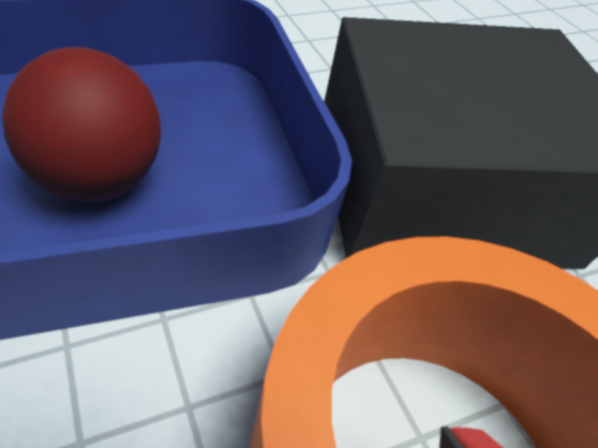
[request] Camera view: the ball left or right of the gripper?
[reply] Left.
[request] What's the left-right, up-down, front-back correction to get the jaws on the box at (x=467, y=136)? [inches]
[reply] Right: 3.3 inches / up: 2.5 inches / forward: 2.7 inches.
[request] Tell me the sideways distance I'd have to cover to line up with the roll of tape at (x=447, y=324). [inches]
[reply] Right: 2.8 inches.
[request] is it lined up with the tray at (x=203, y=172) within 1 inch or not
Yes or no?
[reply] No.
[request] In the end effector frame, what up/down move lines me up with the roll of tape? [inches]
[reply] Up: 0.3 inches.
